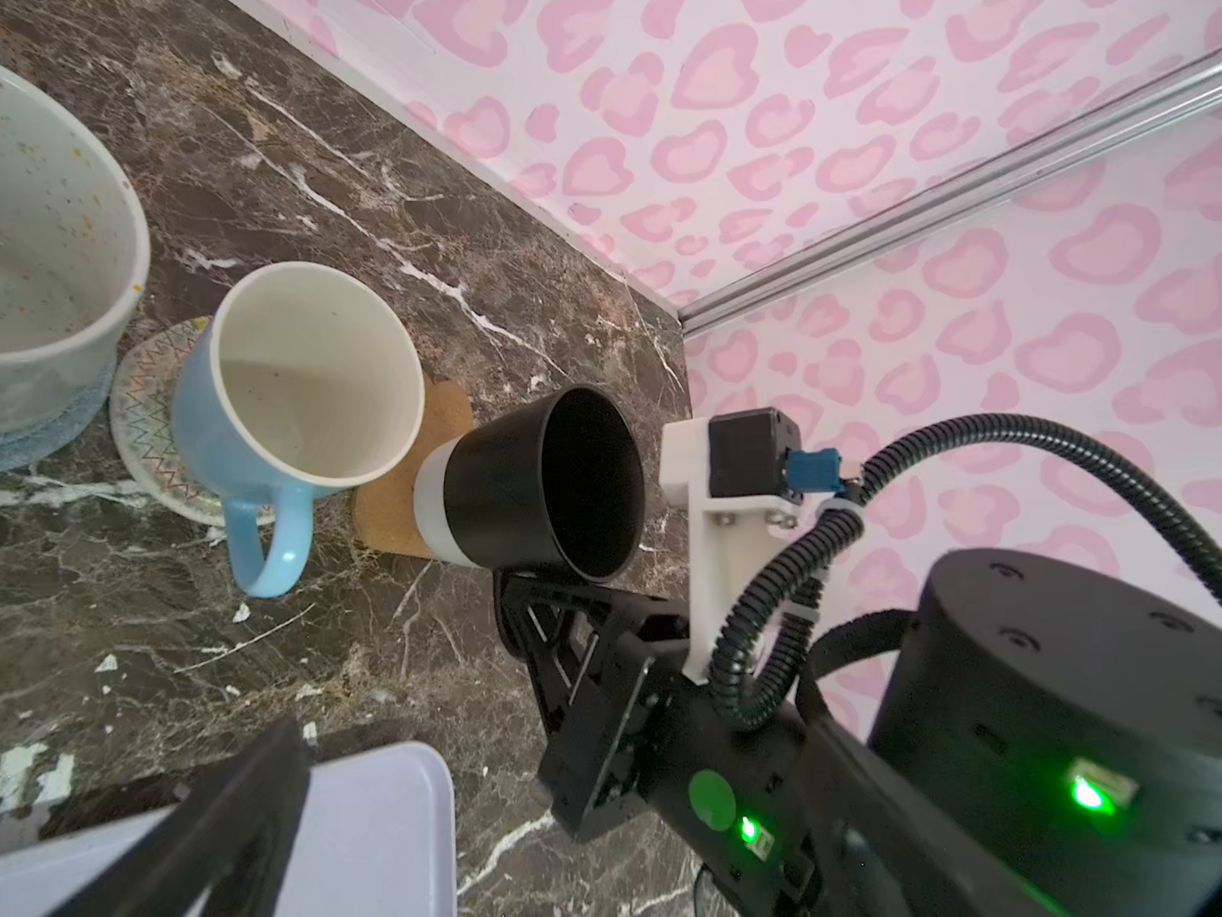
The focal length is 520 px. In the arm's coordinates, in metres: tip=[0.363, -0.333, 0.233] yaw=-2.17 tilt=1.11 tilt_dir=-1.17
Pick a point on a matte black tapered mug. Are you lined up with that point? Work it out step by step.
Matte black tapered mug: pixel (530, 496)
Where the gripper would land if lowered vertically: (170, 711)
Error right in the picture ≈ 0.078 m
Error up in the picture ≈ 0.080 m
Picture right, in the arm's axes = (cos(yaw), sin(yaw)) = (cos(-2.17), sin(-2.17)) = (-0.564, -0.826)
Picture up, in the arm's axes = (-sin(yaw), cos(yaw)) = (0.826, -0.564)
Move = error right × picture right + error up × picture up = 0.078 × (-0.564, -0.826) + 0.080 × (0.826, -0.564) = (0.022, -0.110) m
Goal = tip + move = (0.363, -0.333) + (0.022, -0.110) = (0.385, -0.443) m
Distance to move = √(0.022² + (-0.110)²) = 0.112 m
Lined up (within 0.02 m)? 0.112 ≥ 0.02, so no
